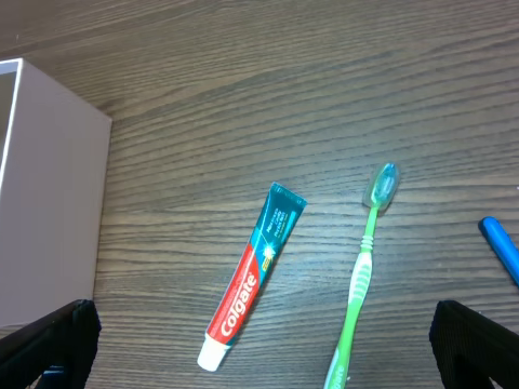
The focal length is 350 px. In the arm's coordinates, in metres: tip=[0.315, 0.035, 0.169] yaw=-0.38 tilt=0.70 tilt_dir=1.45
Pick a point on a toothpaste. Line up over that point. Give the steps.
Toothpaste: pixel (282, 206)
Where the gripper would land: (310, 295)
Offset right in the image ≈ -0.018 m
Offset up in the image ≈ 0.067 m
Image right, in the arm's axes = (cos(yaw), sin(yaw)) = (cos(-0.38), sin(-0.38)) = (0.929, -0.371)
Image up, in the arm's axes = (-sin(yaw), cos(yaw)) = (0.371, 0.929)
Move = offset right × image right + offset up × image up = -0.018 × (0.929, -0.371) + 0.067 × (0.371, 0.929) = (0.008, 0.069) m
New position = tip + move = (0.315, 0.035) + (0.008, 0.069) = (0.323, 0.104) m
Length of the move = √(0.008² + 0.069²) = 0.069 m
Lined up before moving (within 0.02 m)? 0.069 ≥ 0.02, so no
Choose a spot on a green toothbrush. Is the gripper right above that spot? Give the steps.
Green toothbrush: pixel (382, 188)
Where the gripper would land: (310, 295)
Offset right in the image ≈ 0.055 m
Offset up in the image ≈ 0.076 m
Image right, in the arm's axes = (cos(yaw), sin(yaw)) = (cos(-0.38), sin(-0.38)) = (0.929, -0.371)
Image up, in the arm's axes = (-sin(yaw), cos(yaw)) = (0.371, 0.929)
Move = offset right × image right + offset up × image up = 0.055 × (0.929, -0.371) + 0.076 × (0.371, 0.929) = (0.079, 0.050) m
New position = tip + move = (0.315, 0.035) + (0.079, 0.050) = (0.394, 0.085) m
Length of the move = √(0.079² + 0.050²) = 0.093 m
Lined up (within 0.02 m)? 0.093 ≥ 0.02, so no
